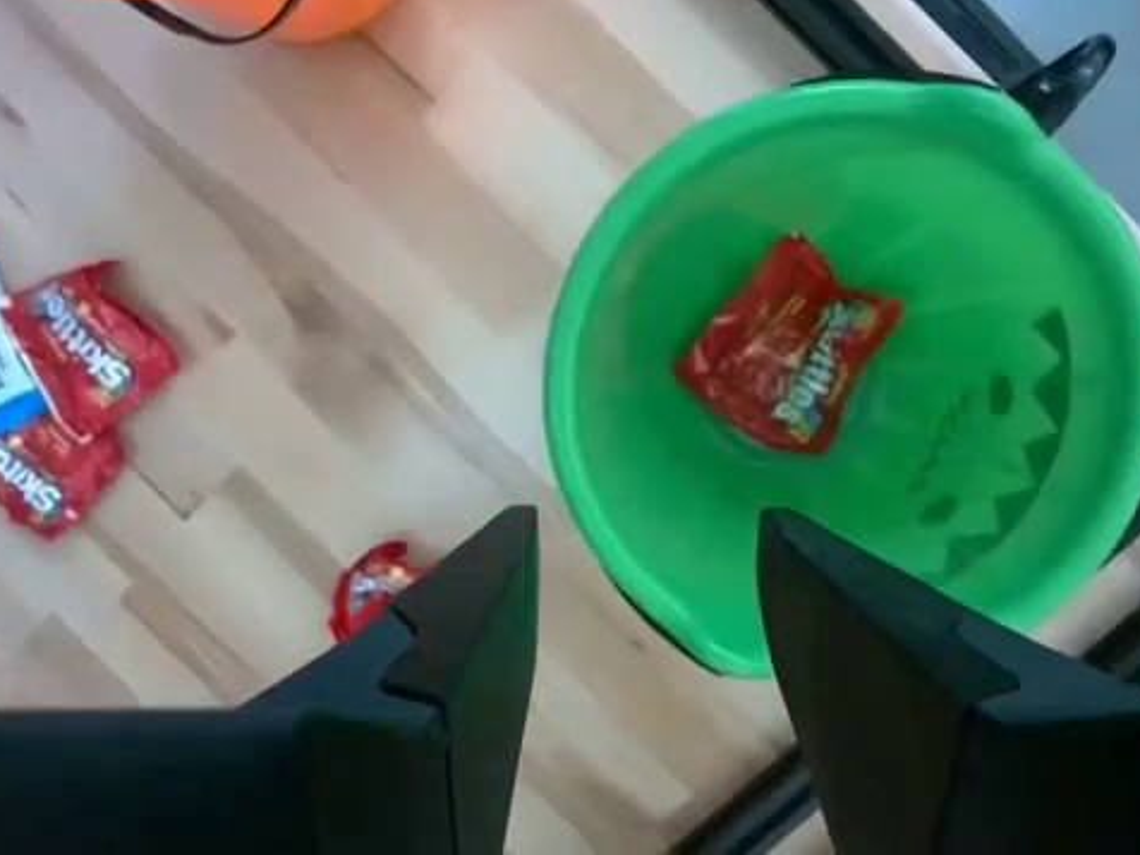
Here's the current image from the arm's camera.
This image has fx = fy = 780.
(1) Suppose a robot labels objects in order along a horizontal pass, and the red packet at 784,346 gets an earlier label than the green pail. Did it start at the right or left?
Solution: Left.
(2) A vertical partition drawn in the image halfway between the red packet at 784,346 and the green pail splits the picture in two. Which part holds the red packet at 784,346: left or right?
Solution: Left.
